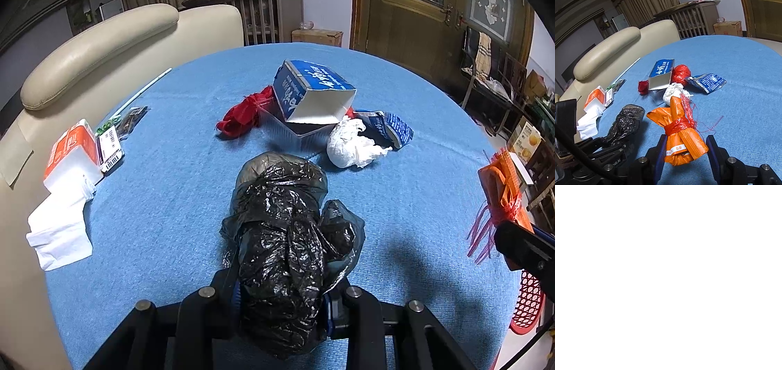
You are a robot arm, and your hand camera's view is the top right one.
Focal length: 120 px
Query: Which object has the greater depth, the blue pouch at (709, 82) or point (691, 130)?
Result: The blue pouch at (709, 82).
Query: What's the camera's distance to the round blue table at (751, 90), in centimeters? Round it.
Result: 22 cm.
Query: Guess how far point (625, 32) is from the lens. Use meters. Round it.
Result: 0.68 m.
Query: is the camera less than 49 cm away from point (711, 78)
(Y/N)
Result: Y.
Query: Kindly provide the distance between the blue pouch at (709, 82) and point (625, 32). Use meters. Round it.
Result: 0.67 m.
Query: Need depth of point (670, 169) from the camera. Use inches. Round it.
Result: 7 in.
